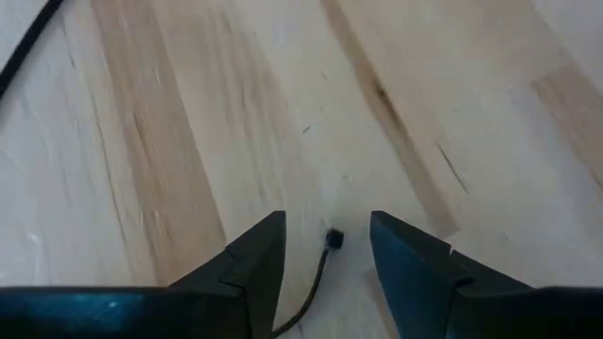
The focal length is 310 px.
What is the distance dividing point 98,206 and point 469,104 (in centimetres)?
16.4

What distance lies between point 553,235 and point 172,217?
0.150 meters

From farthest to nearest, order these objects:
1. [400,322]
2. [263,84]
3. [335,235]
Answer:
[263,84]
[335,235]
[400,322]

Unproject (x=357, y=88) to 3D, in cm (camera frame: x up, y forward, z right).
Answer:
(3.8, 13.8, 2.4)

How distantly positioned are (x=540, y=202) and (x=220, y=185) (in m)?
0.130

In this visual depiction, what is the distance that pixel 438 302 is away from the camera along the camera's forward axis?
0.063 metres

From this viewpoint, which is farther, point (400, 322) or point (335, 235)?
point (335, 235)

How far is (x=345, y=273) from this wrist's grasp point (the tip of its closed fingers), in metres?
0.021

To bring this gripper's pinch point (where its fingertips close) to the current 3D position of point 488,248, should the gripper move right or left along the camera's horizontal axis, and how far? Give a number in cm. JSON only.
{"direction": "right", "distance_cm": 6.1}

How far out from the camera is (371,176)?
0.125 metres

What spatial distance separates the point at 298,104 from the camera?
5.35 inches

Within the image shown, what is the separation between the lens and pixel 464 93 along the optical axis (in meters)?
0.136

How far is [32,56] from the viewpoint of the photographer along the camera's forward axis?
0.482ft

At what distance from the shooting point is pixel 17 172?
129mm

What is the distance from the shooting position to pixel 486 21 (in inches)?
5.79

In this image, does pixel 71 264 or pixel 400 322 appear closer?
pixel 400 322

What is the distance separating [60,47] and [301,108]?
123mm

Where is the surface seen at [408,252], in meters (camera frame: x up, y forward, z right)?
(-0.020, 0.076, 0.026)

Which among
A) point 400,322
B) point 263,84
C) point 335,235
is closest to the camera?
point 400,322

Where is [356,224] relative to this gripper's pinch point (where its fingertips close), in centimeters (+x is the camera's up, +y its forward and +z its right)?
(-0.2, 1.0, 1.1)

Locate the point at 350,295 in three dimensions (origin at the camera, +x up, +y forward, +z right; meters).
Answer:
(-0.046, 0.112, 0.017)

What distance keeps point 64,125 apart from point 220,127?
0.232ft

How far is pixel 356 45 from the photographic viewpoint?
0.144 m

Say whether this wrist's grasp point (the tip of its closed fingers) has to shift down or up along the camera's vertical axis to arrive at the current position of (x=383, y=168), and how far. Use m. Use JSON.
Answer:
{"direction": "up", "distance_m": 0.021}

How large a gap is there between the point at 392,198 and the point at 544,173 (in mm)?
64

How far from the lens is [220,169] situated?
0.419ft
